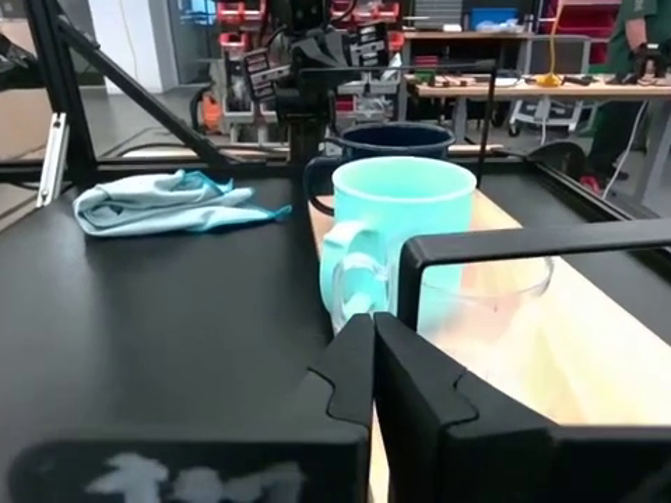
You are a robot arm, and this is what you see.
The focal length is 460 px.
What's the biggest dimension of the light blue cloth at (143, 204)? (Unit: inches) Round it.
8 in
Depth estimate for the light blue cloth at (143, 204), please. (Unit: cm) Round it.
54 cm
